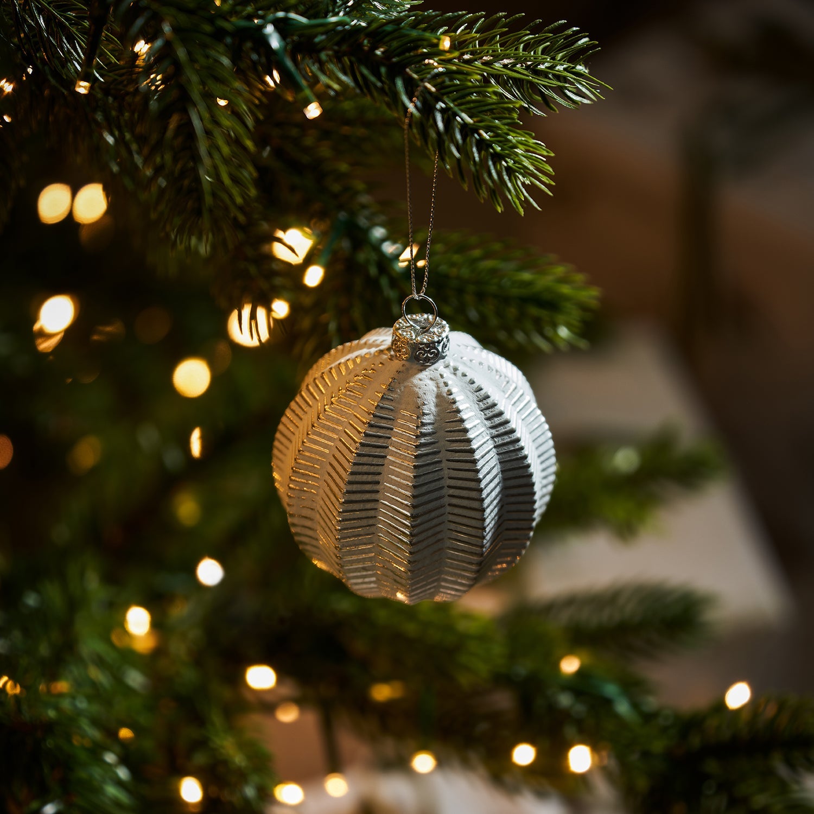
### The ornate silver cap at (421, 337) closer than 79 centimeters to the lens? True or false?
True.

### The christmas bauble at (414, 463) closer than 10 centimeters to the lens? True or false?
False.

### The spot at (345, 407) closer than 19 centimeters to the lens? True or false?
False.

